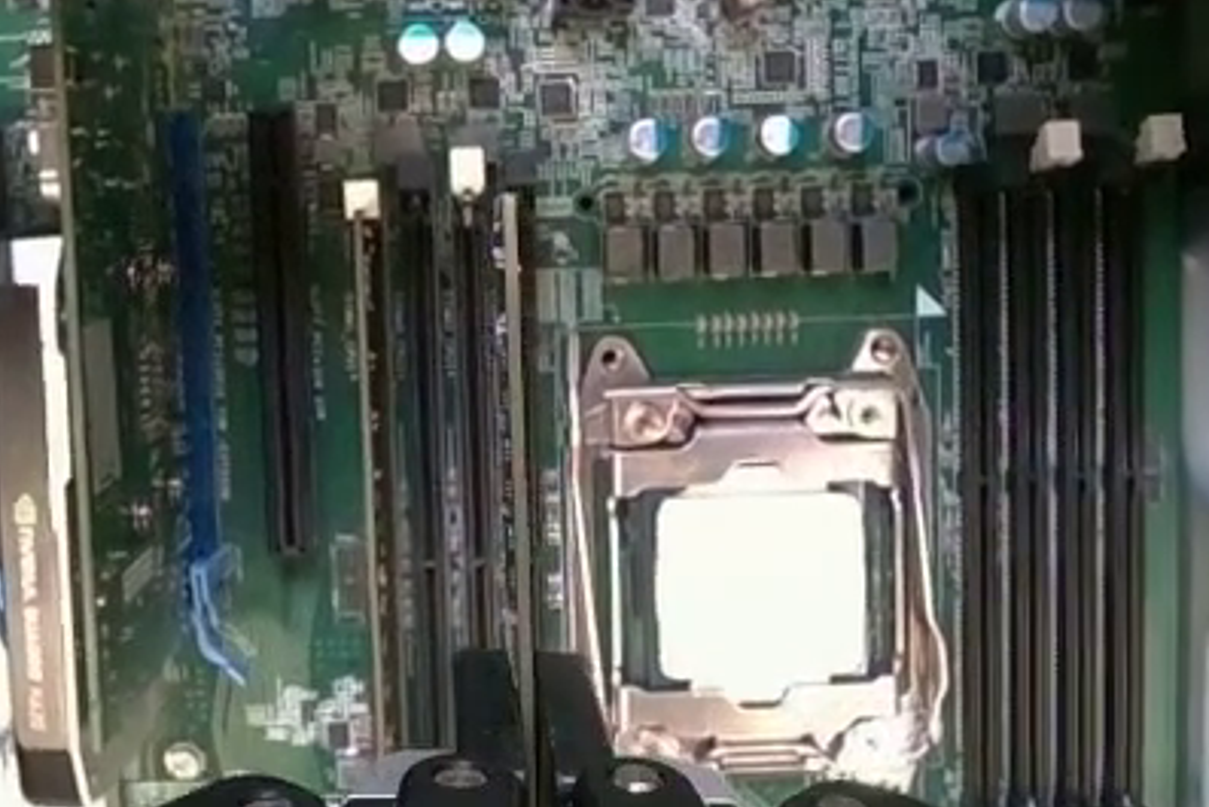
### With the processor socket as reference, answer right or left: where is the motherboard at (205, 321) in the image?
left

### In this gripper camera view, is the processor socket narrow enough to fit between fingers that open to 60 mm?
no

### The processor socket stays where it is. Does the motherboard at (205, 321) need to move up or down in the image to get there?
down

